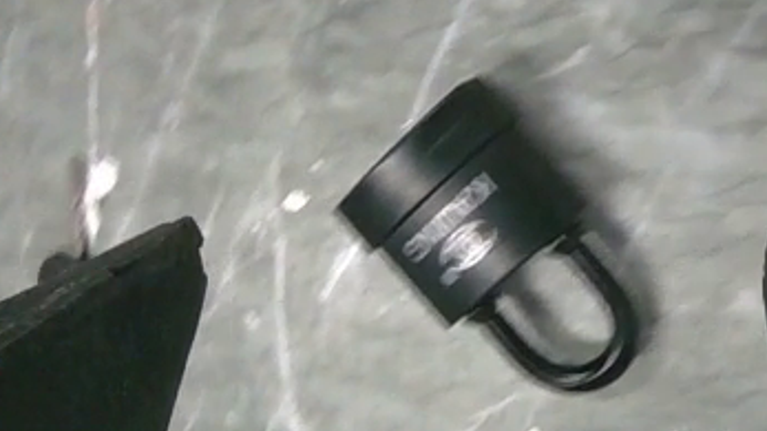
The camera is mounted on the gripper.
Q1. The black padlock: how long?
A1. 0.087 meters

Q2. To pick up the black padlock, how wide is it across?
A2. 0.052 meters

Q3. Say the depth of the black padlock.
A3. 0.257 meters

